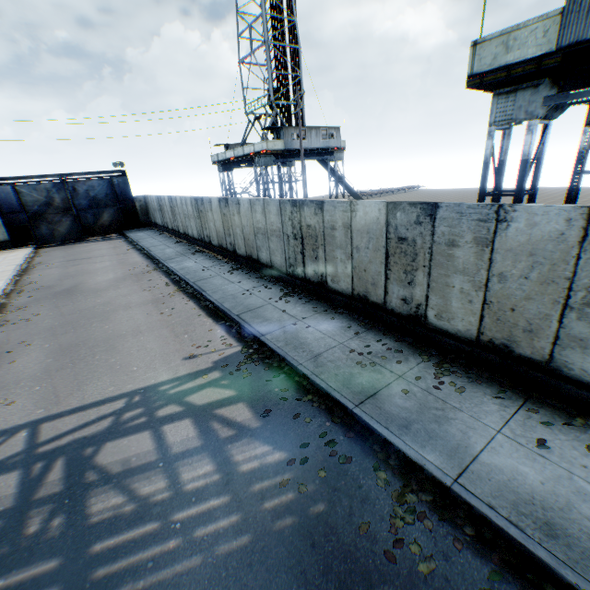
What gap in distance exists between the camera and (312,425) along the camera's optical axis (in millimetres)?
5652

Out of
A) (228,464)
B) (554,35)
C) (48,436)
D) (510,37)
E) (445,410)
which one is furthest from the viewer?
(510,37)

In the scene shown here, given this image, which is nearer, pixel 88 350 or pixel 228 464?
pixel 228 464

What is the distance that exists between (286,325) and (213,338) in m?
2.28

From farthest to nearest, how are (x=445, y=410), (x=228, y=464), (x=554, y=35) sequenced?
(x=554, y=35) → (x=445, y=410) → (x=228, y=464)

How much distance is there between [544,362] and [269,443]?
5.26 metres

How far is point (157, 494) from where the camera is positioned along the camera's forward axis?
4.66 metres

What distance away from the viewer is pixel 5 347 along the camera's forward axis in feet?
32.0

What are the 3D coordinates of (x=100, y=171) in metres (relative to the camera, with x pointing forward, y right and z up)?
(30.25, -19.99, 12.62)

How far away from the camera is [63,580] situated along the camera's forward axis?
373 centimetres

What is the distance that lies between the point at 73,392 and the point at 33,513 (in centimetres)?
318

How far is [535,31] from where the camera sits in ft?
22.4

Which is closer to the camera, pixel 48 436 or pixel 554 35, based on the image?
pixel 48 436

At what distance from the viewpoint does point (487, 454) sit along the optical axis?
458cm

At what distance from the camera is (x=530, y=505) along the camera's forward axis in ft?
12.7

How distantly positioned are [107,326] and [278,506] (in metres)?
9.16

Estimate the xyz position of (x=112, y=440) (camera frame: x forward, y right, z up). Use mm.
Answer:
(5742, -3544, -2826)

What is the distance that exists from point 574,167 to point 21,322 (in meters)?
25.8

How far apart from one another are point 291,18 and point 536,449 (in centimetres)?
3860

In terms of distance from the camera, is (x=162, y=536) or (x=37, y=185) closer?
(x=162, y=536)

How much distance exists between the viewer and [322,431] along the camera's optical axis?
550cm

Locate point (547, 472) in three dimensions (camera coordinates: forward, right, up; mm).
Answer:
(4250, 3632, -2557)

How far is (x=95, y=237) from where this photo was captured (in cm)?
3114
